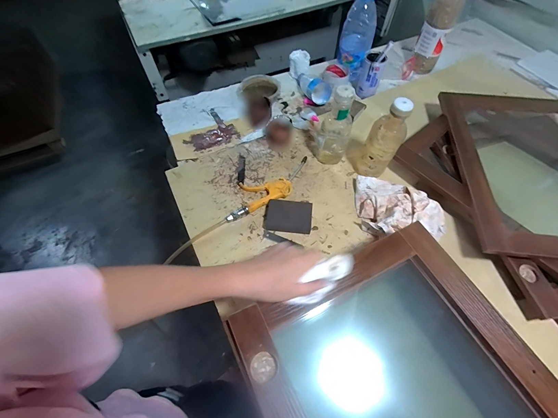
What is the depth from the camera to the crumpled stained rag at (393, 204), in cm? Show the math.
Edges: (354, 203), (444, 212)
Physical span parallel to the image plane ≈ 20.2 cm
Apparent span = sqrt((444 - 354)^2 + (212 - 203)^2) = 90 px
Focal length ≈ 260 px
Depth = focal length * physical span / apparent span = 260 * 20.2 / 90 = 58.4 cm
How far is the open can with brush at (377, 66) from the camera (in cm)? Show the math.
Edges: (389, 41), (368, 97)
Physical span parallel to the image plane ≈ 18.3 cm
Apparent span = sqrt((389 - 368)^2 + (97 - 41)^2) = 60 px
Depth = focal length * physical span / apparent span = 260 * 18.3 / 60 = 79.3 cm
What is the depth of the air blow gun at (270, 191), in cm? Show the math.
Edges: (225, 221), (307, 157)
Physical span parallel to the image plane ≈ 25.1 cm
Apparent span = sqrt((307 - 225)^2 + (221 - 157)^2) = 104 px
Depth = focal length * physical span / apparent span = 260 * 25.1 / 104 = 62.8 cm
